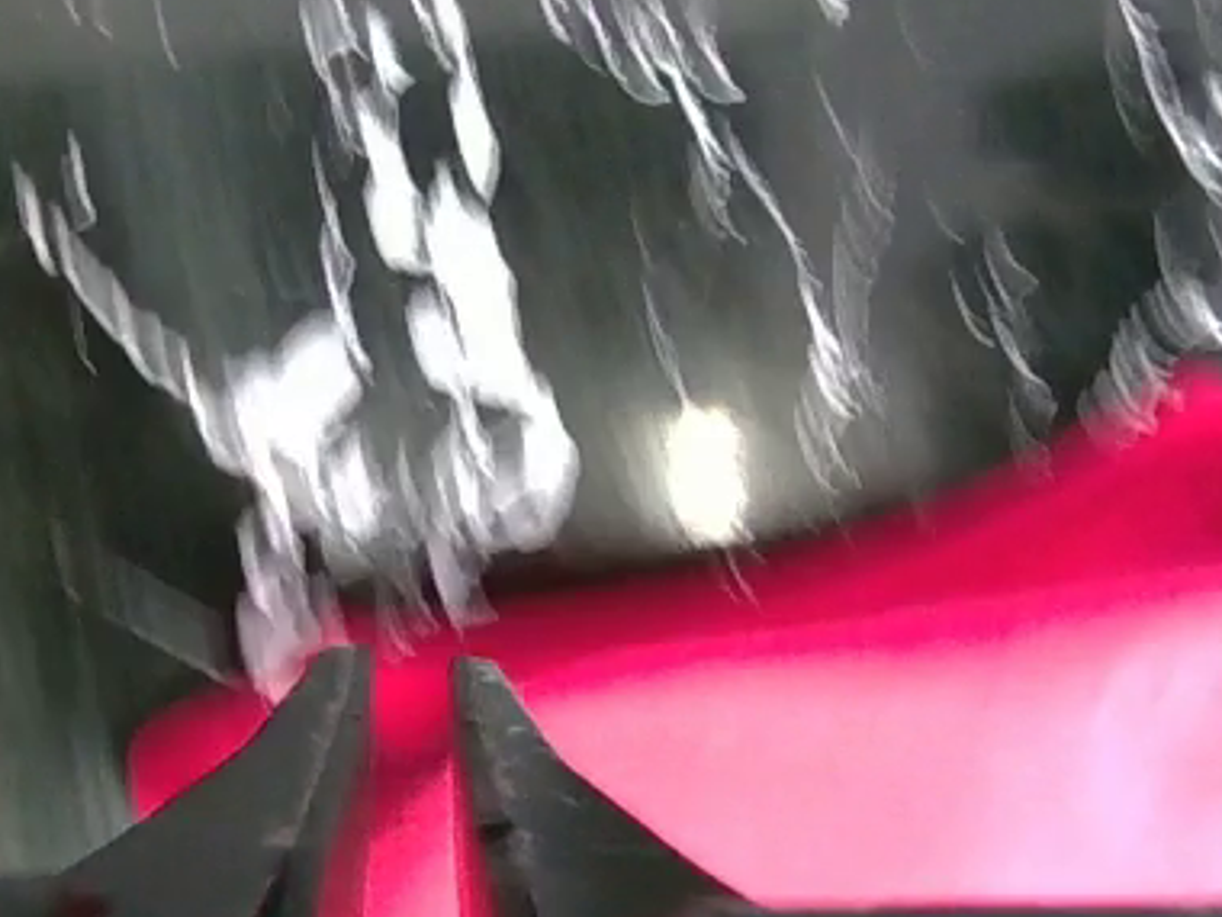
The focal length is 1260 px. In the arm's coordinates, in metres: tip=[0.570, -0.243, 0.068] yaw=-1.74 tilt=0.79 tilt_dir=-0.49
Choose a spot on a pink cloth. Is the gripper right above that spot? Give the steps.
Pink cloth: at (1139, 667)
Spot straight below the gripper: (311, 609)
Gap right in the picture ≈ 0.116 m
Gap up in the picture ≈ -0.004 m
Picture right, in the arm's axes = (cos(yaw), sin(yaw)) = (cos(-1.74), sin(-1.74)) = (-0.168, -0.986)
Picture up, in the arm's axes = (-sin(yaw), cos(yaw)) = (0.986, -0.168)
Move = gap right × picture right + gap up × picture up = 0.116 × (-0.168, -0.986) + (-0.004) × (0.986, -0.168) = (-0.023, -0.114) m
New position = tip + move = (0.570, -0.243) + (-0.023, -0.114) = (0.547, -0.357) m
Length of the move = √((-0.023)² + (-0.114)²) = 0.116 m
Lined up (within 0.02 m)? 0.116 ≥ 0.02, so no
